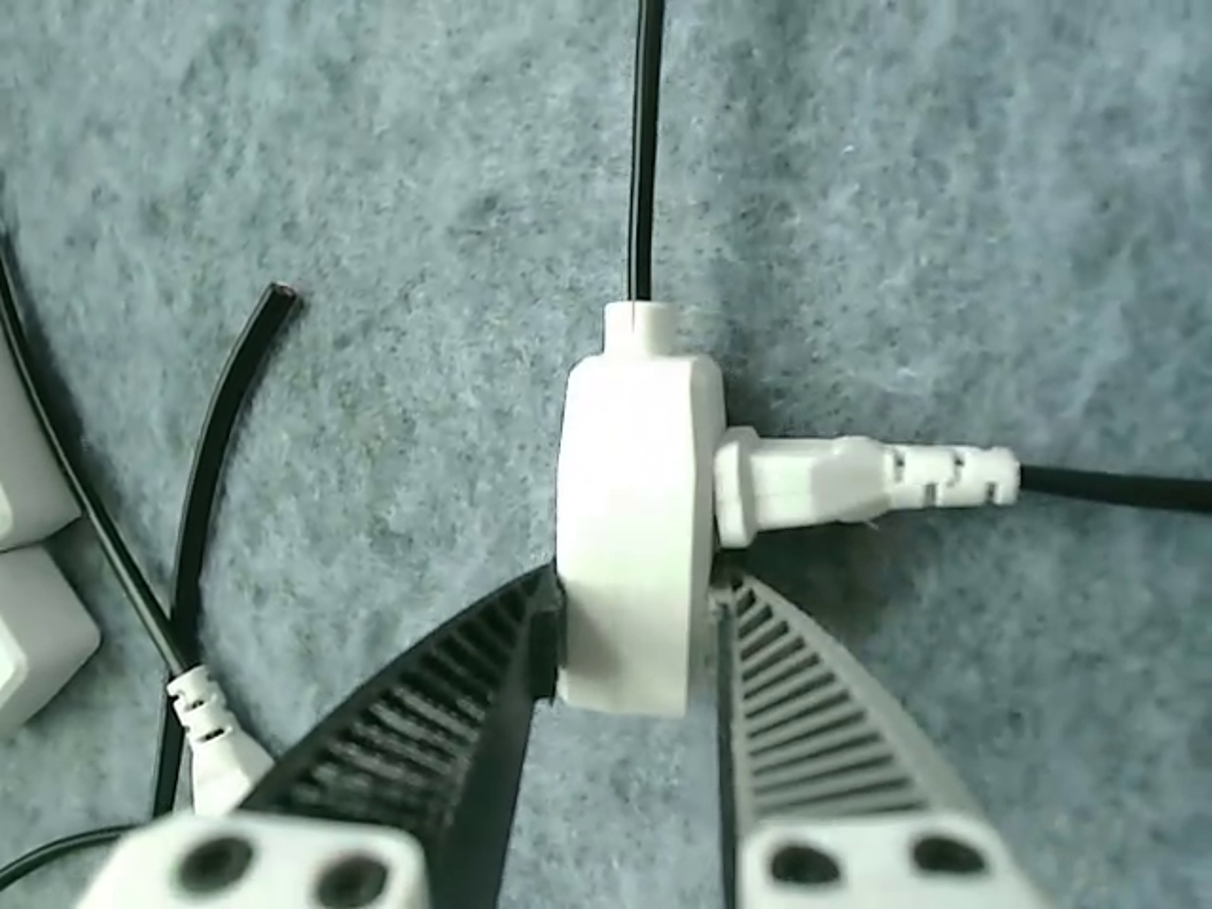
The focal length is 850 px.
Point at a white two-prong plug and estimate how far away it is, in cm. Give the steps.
Location: (836, 483)
Edges: (716, 487), (1017, 487)
Size in pixels = 1017 - 716 = 301 px
Physical size ≈ 3.7 cm
Distance from the camera = focal length * physical size / size in pixels = 850 * 3.7 / 301 = 10.4 cm
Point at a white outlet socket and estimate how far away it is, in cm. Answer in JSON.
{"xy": [639, 512], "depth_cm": 11.3}
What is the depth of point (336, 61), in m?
0.151
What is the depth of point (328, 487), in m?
0.165
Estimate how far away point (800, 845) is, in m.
0.075
